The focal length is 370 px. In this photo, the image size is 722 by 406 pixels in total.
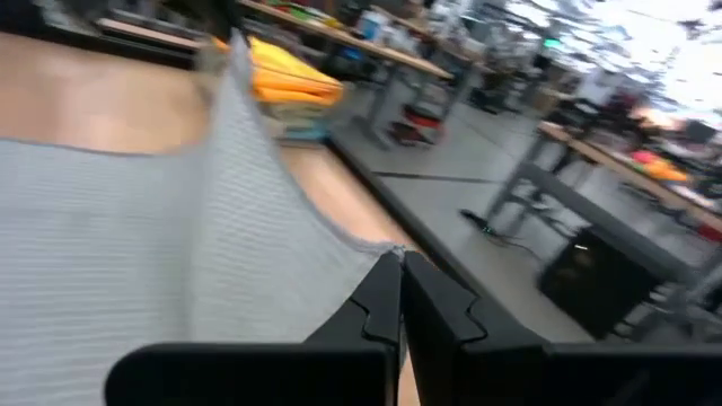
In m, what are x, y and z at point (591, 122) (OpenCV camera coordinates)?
(1.566, -0.574, 2.480)

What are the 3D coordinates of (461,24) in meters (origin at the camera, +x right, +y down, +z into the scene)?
(0.949, -1.743, 3.477)

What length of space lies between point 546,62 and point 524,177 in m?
3.22

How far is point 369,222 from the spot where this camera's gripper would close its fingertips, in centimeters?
33.0

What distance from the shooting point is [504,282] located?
7.130 feet

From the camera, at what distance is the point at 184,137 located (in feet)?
1.40

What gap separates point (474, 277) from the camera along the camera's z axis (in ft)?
1.29

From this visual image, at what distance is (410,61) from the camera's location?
2.78 metres

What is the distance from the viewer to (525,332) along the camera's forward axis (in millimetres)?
61

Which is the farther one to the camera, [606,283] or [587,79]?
[587,79]

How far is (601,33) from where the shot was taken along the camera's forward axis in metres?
4.49

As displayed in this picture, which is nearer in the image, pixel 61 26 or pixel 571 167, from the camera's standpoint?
pixel 61 26

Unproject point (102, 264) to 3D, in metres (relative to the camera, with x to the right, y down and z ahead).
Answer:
(-0.179, 0.040, 0.249)

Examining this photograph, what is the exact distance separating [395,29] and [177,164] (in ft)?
9.37

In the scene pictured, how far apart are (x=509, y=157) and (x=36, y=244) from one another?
188.93 inches

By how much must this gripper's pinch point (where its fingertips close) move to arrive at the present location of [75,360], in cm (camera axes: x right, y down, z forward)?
(-16.7, 6.5, 8.7)

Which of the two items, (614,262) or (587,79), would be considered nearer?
(614,262)

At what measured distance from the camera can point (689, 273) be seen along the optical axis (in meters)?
2.00

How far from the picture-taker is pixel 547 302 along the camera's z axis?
2.18 meters

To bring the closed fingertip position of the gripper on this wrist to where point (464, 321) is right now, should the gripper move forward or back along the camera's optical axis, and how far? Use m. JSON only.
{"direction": "back", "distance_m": 0.045}

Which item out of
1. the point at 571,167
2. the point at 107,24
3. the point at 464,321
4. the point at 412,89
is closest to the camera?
the point at 464,321

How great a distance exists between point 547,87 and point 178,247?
5.73 meters

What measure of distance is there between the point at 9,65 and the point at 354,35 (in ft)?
7.84

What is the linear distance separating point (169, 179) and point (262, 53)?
0.25m

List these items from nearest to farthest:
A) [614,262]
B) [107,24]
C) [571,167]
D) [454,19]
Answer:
[107,24] < [614,262] < [571,167] < [454,19]

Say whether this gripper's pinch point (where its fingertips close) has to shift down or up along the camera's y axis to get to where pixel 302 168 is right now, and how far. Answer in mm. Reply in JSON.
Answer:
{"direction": "up", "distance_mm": 68}

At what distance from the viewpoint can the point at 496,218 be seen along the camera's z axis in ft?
9.34
